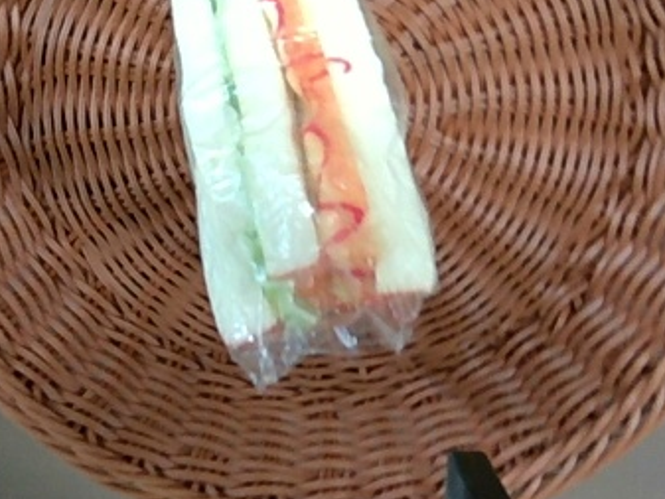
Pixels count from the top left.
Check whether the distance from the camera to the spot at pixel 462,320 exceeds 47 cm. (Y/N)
N
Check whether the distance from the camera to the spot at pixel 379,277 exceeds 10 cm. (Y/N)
Y
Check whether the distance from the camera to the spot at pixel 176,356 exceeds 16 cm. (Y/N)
Y
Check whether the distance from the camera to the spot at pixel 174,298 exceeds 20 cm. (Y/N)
Y
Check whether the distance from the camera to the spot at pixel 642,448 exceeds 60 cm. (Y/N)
N
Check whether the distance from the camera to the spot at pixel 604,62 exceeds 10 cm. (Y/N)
Y
